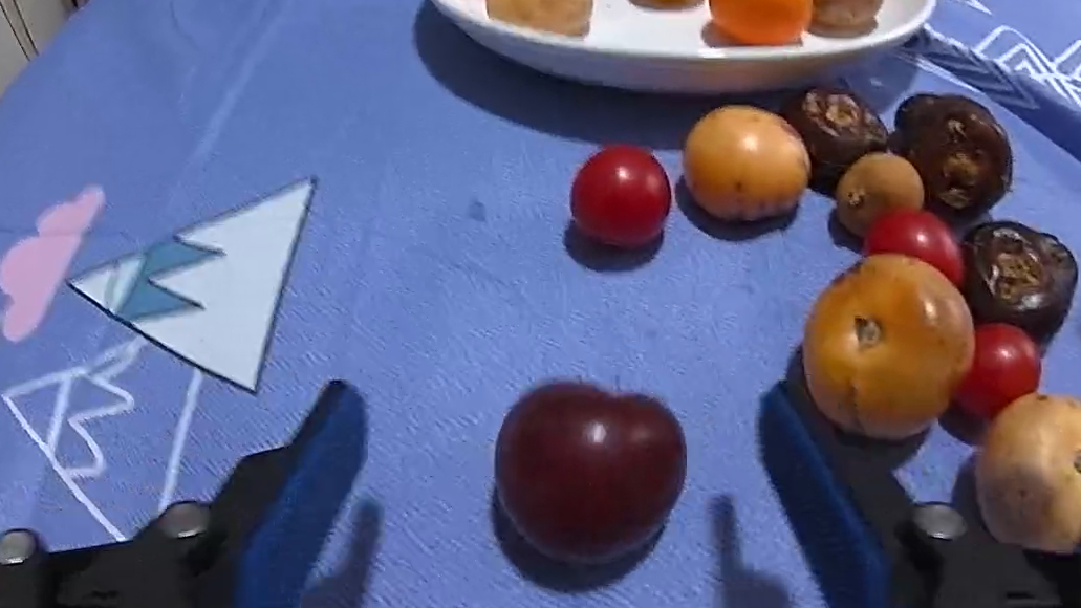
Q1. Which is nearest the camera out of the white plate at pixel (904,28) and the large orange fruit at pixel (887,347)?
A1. large orange fruit

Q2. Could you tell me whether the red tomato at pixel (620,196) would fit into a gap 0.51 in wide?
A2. no

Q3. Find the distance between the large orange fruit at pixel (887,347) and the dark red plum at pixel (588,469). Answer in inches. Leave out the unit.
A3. 2.9

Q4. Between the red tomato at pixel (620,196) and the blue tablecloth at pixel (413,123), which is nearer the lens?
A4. red tomato

